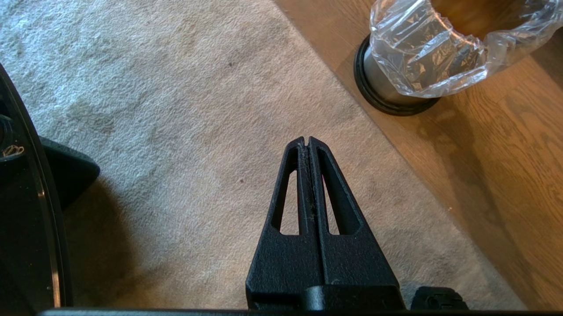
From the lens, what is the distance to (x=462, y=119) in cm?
70.2

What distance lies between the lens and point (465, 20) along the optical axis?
56.3 centimetres

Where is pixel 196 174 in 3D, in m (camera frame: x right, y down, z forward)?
(-0.199, 0.027, 0.670)

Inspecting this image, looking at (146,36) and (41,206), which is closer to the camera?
(41,206)

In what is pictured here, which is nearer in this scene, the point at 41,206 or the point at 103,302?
the point at 41,206

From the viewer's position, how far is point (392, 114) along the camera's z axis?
70.0 centimetres

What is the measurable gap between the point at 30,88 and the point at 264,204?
0.631 m

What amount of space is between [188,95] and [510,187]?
80.9cm

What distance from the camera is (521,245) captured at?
67.3cm

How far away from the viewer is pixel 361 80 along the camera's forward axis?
69.2cm

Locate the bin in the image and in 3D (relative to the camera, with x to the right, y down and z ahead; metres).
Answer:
(378, 83), at (0.220, -0.182, 0.649)

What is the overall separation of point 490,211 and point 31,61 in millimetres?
1168

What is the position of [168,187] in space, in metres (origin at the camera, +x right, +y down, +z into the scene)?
(-0.262, 0.057, 0.666)

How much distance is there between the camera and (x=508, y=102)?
27.90 inches

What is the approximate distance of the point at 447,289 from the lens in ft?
2.046

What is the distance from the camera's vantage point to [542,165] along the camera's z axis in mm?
693

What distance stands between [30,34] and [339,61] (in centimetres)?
76.5

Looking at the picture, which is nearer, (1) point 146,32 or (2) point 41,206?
(2) point 41,206
